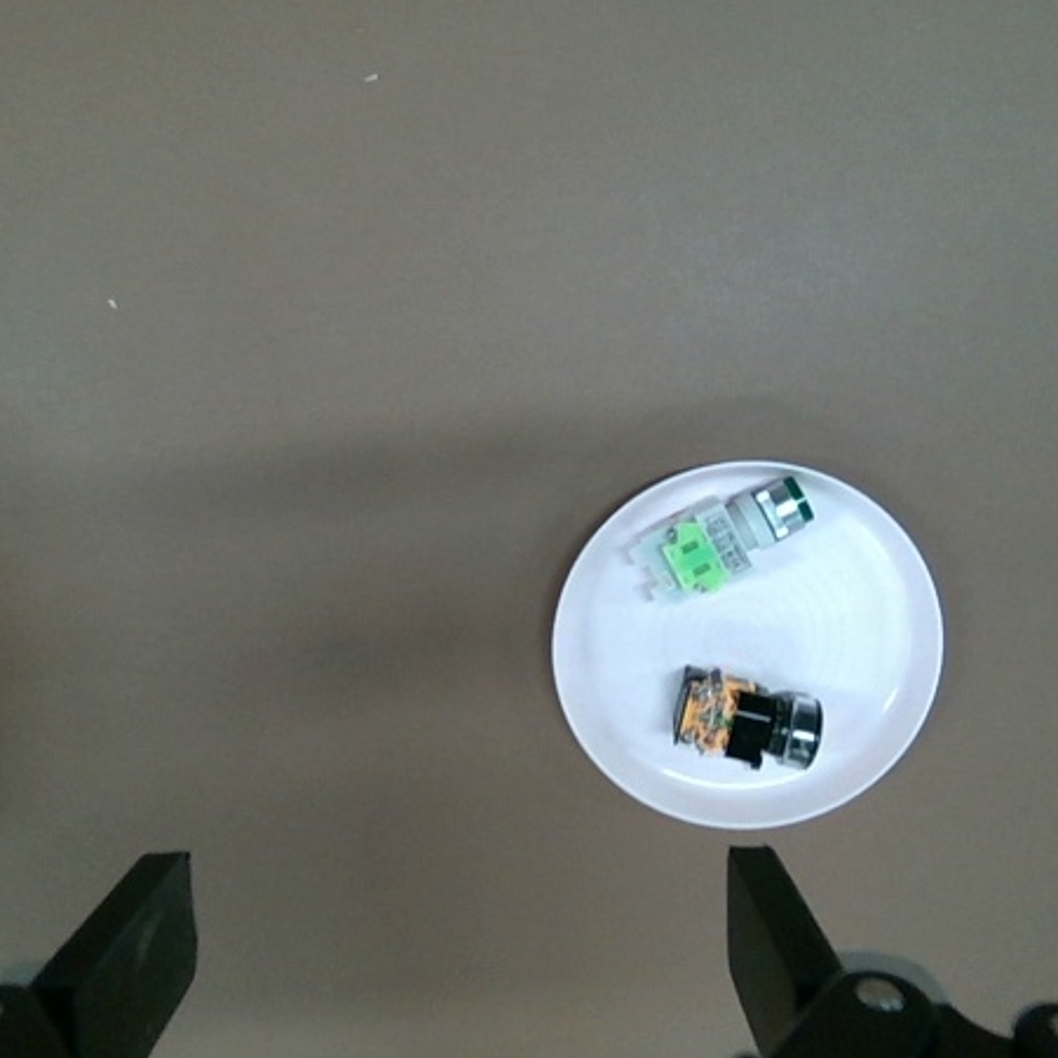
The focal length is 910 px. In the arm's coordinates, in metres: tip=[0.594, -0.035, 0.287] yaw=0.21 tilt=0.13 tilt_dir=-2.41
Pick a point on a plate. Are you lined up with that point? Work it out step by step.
Plate: at (833, 615)
Where the gripper would land: (557, 550)
Gap right in the picture ≈ 0.134 m
Gap up in the picture ≈ -0.032 m
Picture right, in the arm's axes = (cos(yaw), sin(yaw)) = (cos(0.21), sin(0.21)) = (0.978, 0.208)
Picture up, in the arm's axes = (-sin(yaw), cos(yaw)) = (-0.208, 0.978)
Move = gap right · picture right + gap up · picture up = 0.134 · (0.978, 0.208) + (-0.032) · (-0.208, 0.978) = (0.138, -0.003) m
New position = tip + move = (0.594, -0.035) + (0.138, -0.003) = (0.732, -0.038) m
Length of the move = √(0.138² + (-0.003)²) = 0.138 m
Lined up (within 0.02 m)? 0.138 ≥ 0.02, so no
